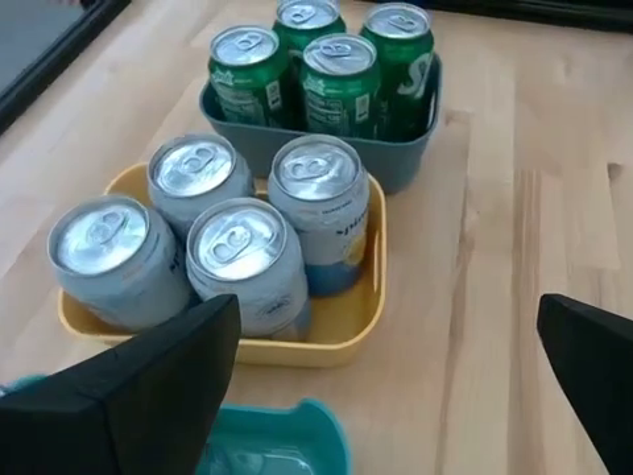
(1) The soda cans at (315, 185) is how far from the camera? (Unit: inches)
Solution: 10 inches
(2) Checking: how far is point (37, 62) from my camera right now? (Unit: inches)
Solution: 21 inches
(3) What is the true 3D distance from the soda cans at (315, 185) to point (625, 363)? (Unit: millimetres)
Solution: 202 millimetres
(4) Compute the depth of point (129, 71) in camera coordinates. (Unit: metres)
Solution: 0.55 metres
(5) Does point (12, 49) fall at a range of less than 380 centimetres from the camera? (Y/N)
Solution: Y
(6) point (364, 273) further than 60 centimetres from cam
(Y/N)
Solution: N
